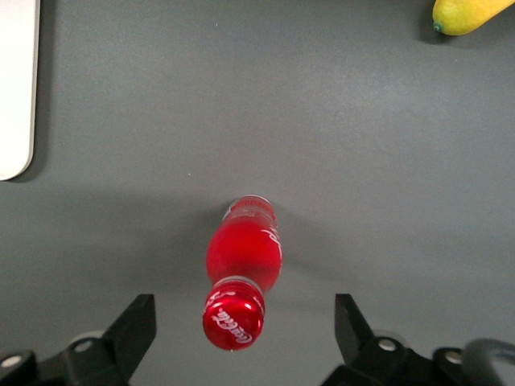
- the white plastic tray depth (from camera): 11.2 inches
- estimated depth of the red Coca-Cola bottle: 6.9 inches
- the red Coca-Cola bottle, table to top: 7.4 inches
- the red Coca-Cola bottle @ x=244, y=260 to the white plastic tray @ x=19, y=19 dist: 12.2 inches
